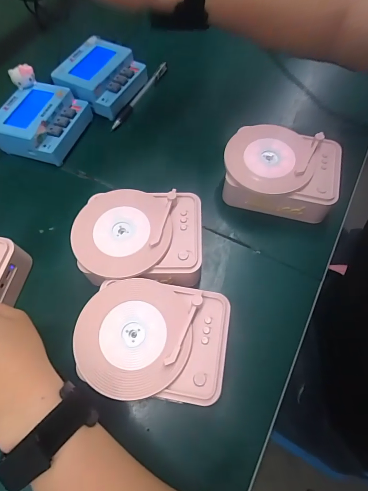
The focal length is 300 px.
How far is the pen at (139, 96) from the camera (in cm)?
46.6
